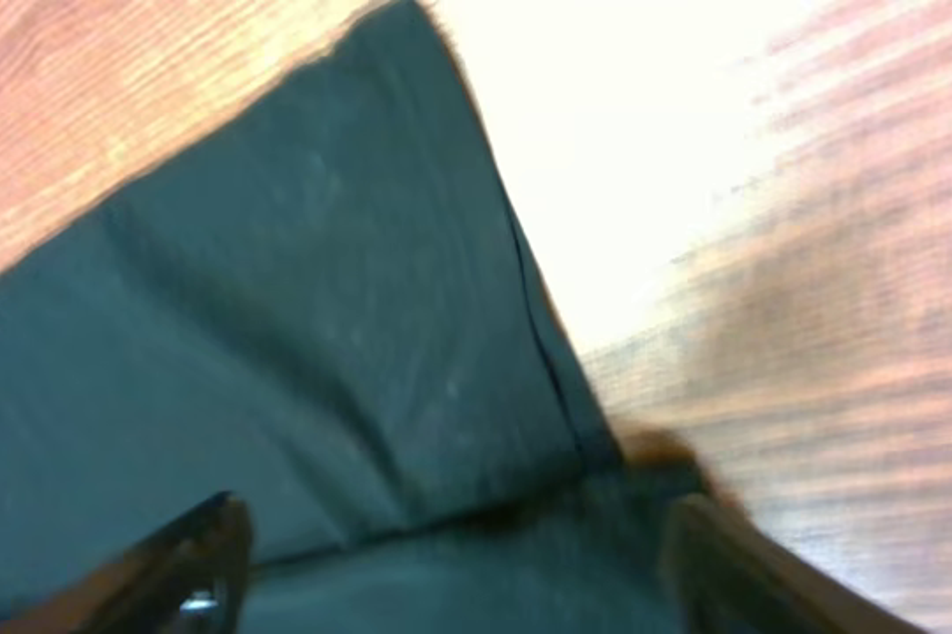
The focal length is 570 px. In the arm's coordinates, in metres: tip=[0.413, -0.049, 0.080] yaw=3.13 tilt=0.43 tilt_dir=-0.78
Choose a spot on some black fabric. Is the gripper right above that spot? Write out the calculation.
Black fabric: at (275, 337)
Where the gripper would land: (546, 393)
Offset right in the picture ~ -0.100 m
Offset up in the picture ~ 0.011 m
Picture right, in the arm's axes = (cos(yaw), sin(yaw)) = (cos(3.13), sin(3.13)) = (-1.000, 0.012)
Picture up, in the arm's axes = (-sin(yaw), cos(yaw)) = (-0.012, -1.000)
Move = offset right * picture right + offset up * picture up = -0.100 * (-1.000, 0.012) + 0.011 * (-0.012, -1.000) = (0.100, -0.012) m
New position = tip + move = (0.413, -0.049) + (0.100, -0.012) = (0.513, -0.061) m
Distance to move = sqrt(0.100**2 + (-0.012)**2) = 0.101 m
Lined up (within 0.02 m)? 0.101 >= 0.02, so no
